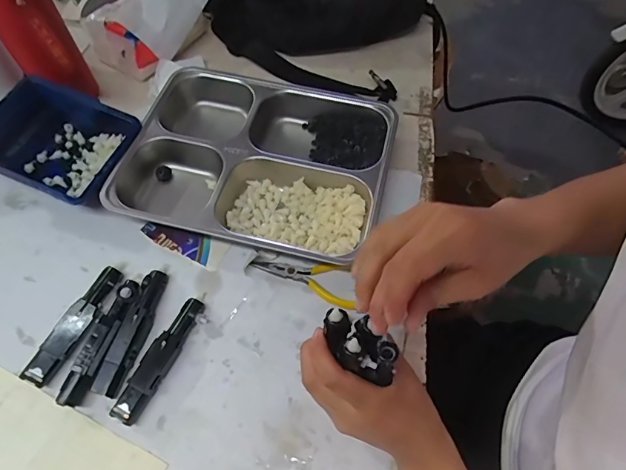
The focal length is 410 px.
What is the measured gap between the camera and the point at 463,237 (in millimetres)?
237

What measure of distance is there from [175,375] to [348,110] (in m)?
0.34

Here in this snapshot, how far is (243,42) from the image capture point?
0.55 meters

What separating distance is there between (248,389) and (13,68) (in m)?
0.45

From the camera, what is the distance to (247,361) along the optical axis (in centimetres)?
39.4

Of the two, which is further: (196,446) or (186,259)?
(186,259)

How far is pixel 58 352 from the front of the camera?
37.6cm

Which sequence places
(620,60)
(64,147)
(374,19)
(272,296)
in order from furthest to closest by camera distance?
(620,60)
(374,19)
(64,147)
(272,296)

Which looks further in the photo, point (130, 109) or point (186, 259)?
point (130, 109)

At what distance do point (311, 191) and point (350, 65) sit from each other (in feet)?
0.70

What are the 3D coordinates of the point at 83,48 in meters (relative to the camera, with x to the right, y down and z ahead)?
(-0.299, -0.243, 0.540)

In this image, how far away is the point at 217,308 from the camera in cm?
41.1

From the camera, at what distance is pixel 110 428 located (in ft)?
1.19

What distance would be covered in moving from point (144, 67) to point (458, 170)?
65.8 cm

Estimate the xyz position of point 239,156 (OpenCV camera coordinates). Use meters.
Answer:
(-0.078, -0.084, 0.444)

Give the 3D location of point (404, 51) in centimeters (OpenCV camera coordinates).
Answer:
(12.6, -25.2, 57.2)

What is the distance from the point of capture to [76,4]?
0.61 m

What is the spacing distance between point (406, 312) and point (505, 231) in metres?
0.08

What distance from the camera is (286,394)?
38.2cm

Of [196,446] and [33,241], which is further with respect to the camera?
[33,241]

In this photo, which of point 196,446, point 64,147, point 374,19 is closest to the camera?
point 196,446

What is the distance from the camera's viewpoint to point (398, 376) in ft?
1.04

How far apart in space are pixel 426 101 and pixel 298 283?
0.30 meters
